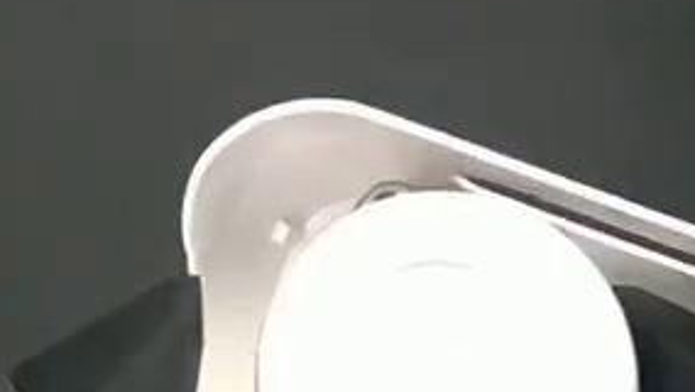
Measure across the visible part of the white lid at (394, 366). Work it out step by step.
Actual span ≈ 4.2 cm
Edge pixels: (255, 366), (635, 366)
Apparent span = 635 − 255 = 380 px
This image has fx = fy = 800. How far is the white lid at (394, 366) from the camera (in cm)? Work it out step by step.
Distance = focal length × actual span ÷ apparent span = 800 × 4.2 ÷ 380 = 8.8 cm
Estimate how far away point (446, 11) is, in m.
0.214
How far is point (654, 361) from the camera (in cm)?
9.1
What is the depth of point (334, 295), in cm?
8.9
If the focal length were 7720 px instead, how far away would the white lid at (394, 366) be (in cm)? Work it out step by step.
Distance = focal length × actual span ÷ apparent span = 7720 × 4.2 ÷ 380 = 85.3 cm
